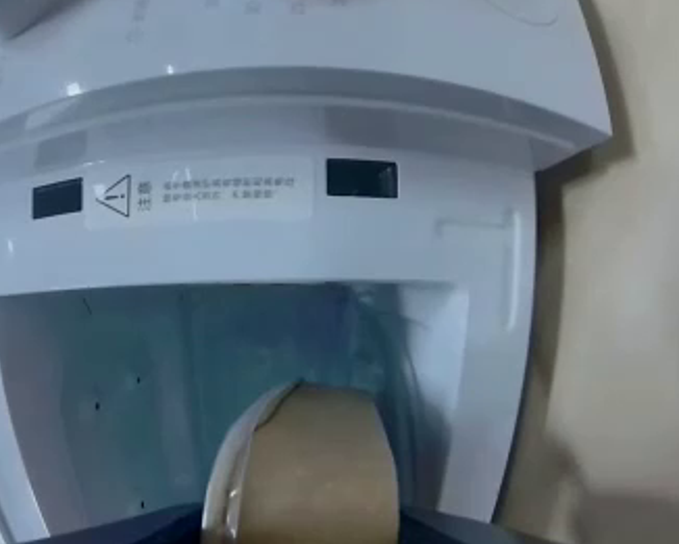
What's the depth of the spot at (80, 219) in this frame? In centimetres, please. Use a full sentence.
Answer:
In this image, the depth of the spot at (80, 219) is roughly 8.8 cm.
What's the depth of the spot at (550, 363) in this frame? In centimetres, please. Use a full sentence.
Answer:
In this image, the depth of the spot at (550, 363) is roughly 12.1 cm.
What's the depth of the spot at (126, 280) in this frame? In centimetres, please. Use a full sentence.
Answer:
In this image, the depth of the spot at (126, 280) is roughly 9.1 cm.
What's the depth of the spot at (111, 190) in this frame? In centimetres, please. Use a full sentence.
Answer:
In this image, the depth of the spot at (111, 190) is roughly 8.9 cm.
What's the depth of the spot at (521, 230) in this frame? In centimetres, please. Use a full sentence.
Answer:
In this image, the depth of the spot at (521, 230) is roughly 11.1 cm.
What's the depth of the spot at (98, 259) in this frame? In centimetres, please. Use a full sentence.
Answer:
In this image, the depth of the spot at (98, 259) is roughly 8.9 cm.
